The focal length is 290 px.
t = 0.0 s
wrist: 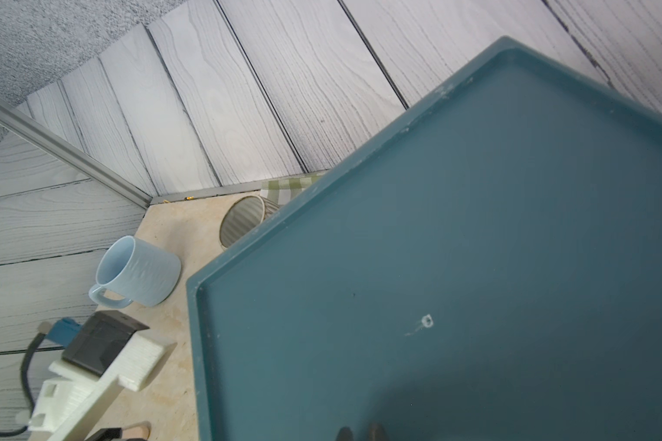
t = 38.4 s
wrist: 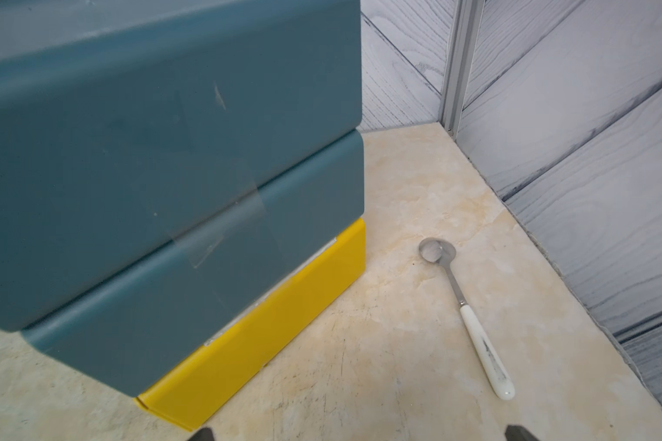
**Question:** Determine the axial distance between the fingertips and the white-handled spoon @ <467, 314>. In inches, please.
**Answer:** 6.5 inches.

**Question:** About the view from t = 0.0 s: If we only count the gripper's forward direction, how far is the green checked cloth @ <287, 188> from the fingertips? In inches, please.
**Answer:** 15.5 inches.

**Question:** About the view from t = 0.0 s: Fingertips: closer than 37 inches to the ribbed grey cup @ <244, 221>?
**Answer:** Yes.

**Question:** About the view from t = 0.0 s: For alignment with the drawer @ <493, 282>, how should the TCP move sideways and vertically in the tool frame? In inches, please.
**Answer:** Right 1.6 inches, then up 1.3 inches.

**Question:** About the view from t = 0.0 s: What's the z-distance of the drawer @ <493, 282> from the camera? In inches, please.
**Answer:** 4.1 inches.

